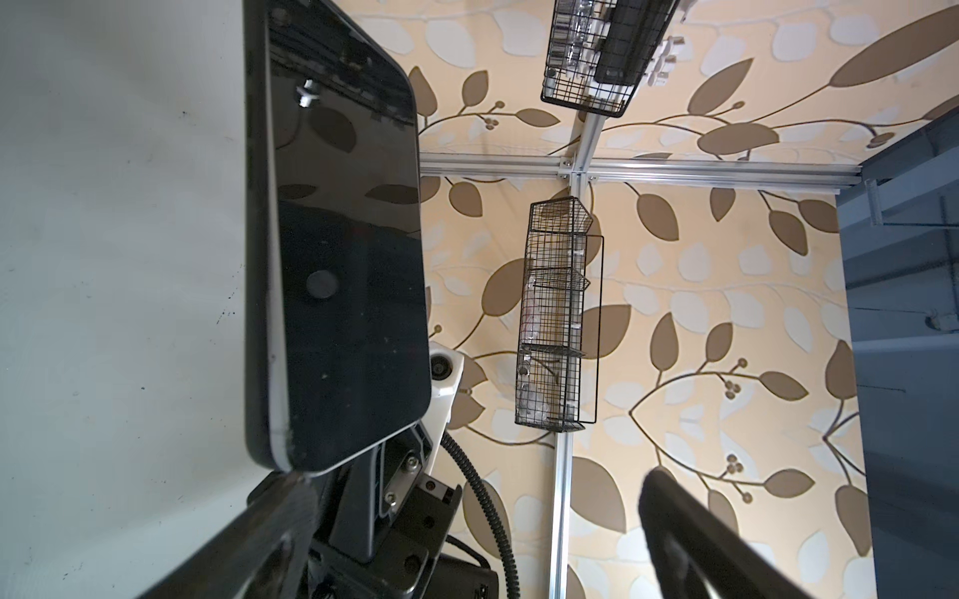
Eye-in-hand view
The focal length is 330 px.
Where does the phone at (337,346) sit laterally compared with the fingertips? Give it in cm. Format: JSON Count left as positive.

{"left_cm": 4.5}

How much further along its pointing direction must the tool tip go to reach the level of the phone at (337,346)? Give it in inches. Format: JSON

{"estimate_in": 1.2}

